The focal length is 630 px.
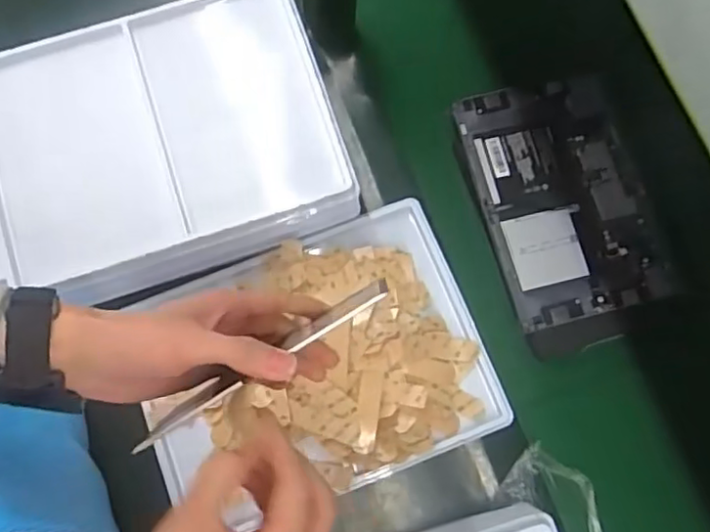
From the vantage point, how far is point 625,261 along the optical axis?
2.091 feet

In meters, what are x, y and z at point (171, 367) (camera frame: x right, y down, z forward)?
(-0.103, 0.057, 0.356)

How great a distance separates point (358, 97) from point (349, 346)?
272 millimetres

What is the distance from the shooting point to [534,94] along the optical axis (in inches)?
26.46

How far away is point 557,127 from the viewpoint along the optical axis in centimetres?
66.8

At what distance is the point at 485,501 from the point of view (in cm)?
59.5

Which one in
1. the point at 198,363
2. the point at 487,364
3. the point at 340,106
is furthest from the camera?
the point at 340,106

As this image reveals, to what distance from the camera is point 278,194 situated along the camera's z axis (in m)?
0.582

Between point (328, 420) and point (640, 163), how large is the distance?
0.412 meters

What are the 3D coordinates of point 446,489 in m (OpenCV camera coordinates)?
(0.087, 0.214, 0.605)

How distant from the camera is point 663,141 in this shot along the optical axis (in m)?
0.652

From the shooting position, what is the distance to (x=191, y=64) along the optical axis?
623mm

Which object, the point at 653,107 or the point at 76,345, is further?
the point at 653,107

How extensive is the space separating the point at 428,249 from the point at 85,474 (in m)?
0.367

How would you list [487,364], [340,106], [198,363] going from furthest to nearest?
1. [340,106]
2. [487,364]
3. [198,363]

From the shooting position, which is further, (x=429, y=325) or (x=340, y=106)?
(x=340, y=106)

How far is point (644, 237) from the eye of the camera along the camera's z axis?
64.4cm

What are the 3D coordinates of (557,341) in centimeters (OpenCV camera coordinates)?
(19.9, 7.4, 62.1)

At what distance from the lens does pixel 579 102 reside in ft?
2.206

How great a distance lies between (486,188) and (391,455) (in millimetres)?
283

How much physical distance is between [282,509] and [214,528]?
0.035m

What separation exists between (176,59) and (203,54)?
1.07 inches
